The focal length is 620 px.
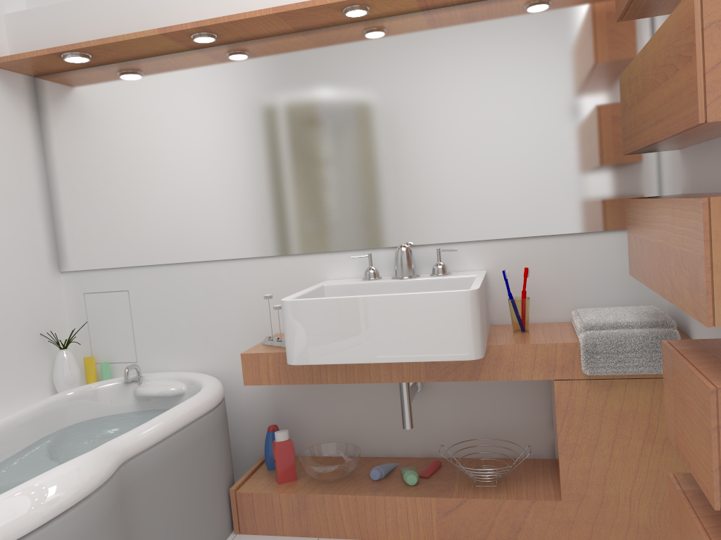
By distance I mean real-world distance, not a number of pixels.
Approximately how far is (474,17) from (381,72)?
1.31 feet

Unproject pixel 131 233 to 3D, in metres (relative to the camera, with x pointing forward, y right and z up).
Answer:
(2.77, -1.02, 0.16)

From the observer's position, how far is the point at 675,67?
4.21ft

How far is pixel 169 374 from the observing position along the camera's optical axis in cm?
271

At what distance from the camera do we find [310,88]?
2.50 meters

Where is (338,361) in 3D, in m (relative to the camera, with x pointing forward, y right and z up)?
(2.03, -0.07, -0.30)

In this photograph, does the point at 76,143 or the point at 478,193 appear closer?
the point at 478,193

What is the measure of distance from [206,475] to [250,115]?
4.67 ft

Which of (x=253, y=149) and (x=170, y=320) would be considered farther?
(x=170, y=320)

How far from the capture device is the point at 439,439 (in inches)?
100

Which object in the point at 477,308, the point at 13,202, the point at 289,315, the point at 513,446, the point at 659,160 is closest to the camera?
the point at 477,308

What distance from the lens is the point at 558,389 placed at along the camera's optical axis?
2.05 meters

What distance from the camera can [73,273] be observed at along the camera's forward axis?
2880mm

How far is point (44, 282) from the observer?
2.79 m

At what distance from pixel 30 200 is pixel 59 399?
0.89 metres

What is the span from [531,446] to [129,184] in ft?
6.63

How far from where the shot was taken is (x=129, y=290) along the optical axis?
9.24 feet

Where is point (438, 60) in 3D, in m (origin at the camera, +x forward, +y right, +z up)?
(2.37, 0.30, 0.80)

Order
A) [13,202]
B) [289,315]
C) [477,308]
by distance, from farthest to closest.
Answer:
1. [13,202]
2. [289,315]
3. [477,308]

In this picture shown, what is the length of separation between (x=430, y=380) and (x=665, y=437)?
30.1 inches

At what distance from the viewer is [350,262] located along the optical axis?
2.55 metres

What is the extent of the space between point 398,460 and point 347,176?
117 centimetres

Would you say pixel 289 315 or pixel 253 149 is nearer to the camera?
pixel 289 315
